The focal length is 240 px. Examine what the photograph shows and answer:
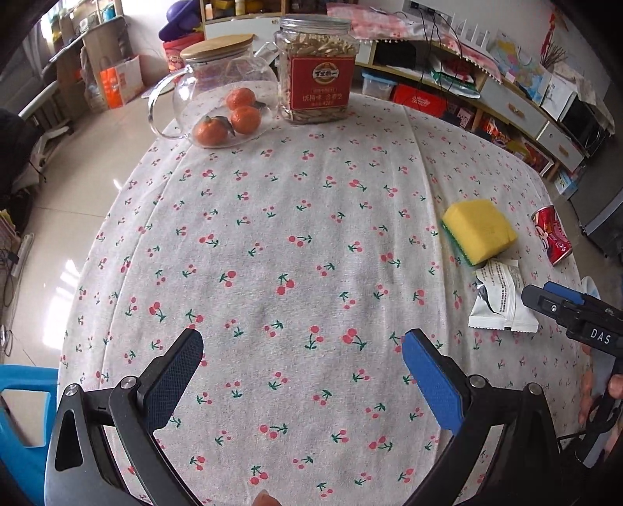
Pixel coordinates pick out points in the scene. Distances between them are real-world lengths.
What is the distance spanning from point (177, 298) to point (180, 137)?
0.668ft

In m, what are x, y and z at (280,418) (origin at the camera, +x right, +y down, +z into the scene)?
(-0.016, 0.106, 0.138)

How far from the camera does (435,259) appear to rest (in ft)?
0.64

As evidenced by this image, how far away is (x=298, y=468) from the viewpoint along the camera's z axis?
4.75 inches

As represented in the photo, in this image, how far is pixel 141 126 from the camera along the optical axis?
758 mm

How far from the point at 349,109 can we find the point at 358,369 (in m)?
0.34

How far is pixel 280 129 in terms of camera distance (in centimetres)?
26.7

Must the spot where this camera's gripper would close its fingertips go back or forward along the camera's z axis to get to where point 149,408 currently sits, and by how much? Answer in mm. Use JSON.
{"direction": "back", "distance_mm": 76}

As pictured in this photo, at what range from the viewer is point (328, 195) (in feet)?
0.72

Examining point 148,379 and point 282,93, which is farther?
point 282,93

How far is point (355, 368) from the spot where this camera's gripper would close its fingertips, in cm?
5.9

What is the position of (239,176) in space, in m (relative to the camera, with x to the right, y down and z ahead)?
(-0.067, -0.088, 0.227)

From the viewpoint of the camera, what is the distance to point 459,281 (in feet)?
0.63

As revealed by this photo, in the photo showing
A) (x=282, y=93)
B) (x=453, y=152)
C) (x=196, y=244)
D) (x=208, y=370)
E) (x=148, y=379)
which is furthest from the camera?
(x=453, y=152)

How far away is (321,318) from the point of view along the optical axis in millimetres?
171

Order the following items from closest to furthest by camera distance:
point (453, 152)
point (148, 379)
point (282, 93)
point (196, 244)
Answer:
point (148, 379) < point (196, 244) < point (282, 93) < point (453, 152)

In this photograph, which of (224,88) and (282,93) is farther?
(282,93)

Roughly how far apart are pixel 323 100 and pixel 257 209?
17.2cm

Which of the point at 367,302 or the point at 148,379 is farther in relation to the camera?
the point at 367,302

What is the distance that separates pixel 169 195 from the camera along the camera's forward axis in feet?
0.71

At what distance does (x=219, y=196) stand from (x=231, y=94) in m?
0.13

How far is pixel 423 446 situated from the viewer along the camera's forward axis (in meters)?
0.12

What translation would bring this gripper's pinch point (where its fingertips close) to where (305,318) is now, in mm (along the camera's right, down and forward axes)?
(1, 6, 39)

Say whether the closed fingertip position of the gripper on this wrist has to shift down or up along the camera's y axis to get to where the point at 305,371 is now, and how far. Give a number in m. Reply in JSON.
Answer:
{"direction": "down", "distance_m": 0.040}

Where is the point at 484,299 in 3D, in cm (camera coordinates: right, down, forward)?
(16.2, 3.4, 16.9)

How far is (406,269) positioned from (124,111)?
159.0 centimetres

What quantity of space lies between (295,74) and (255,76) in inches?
2.14
